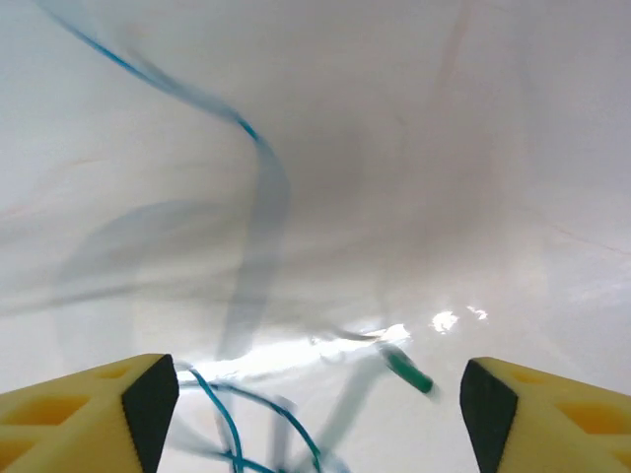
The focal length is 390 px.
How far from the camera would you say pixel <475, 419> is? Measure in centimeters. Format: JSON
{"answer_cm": 8.8}
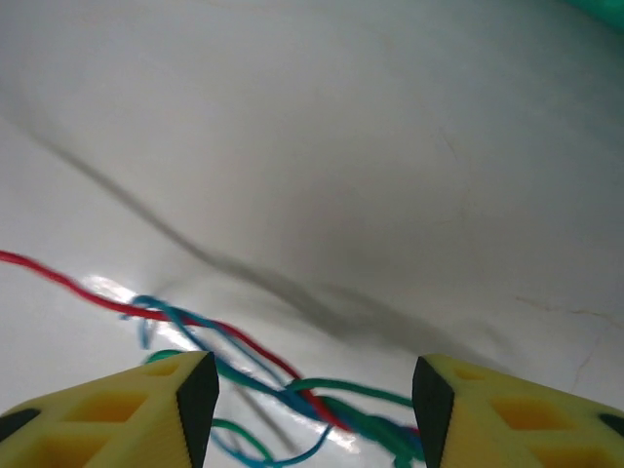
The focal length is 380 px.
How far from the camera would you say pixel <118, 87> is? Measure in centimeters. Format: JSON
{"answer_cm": 14.7}
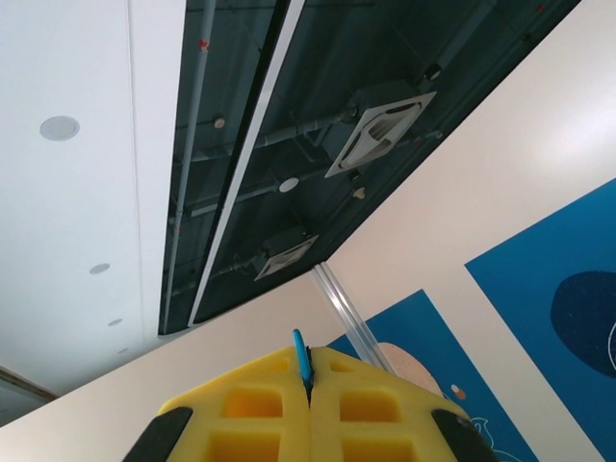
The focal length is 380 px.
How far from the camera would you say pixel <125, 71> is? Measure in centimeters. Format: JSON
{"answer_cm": 143.2}
